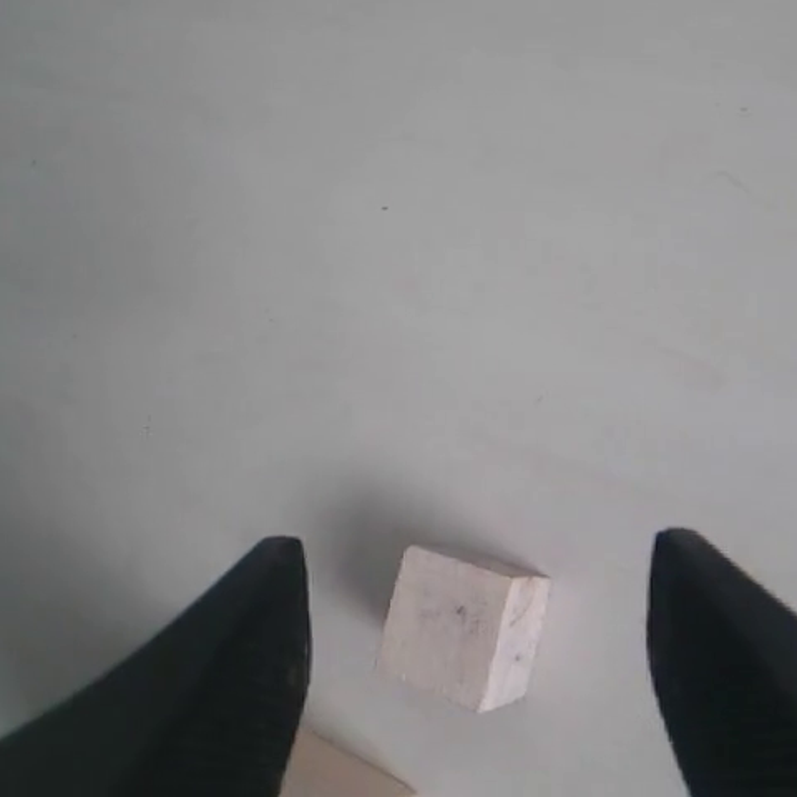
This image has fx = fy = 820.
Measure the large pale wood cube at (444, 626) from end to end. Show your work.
Physical span ≈ 5.1 cm
Endpoints: (389, 613), (535, 648)
Span in the image = sqrt((535 - 389)^2 + (648 - 613)^2) = 150 px
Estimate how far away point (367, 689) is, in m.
0.30
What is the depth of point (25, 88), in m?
0.49
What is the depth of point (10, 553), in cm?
39.9
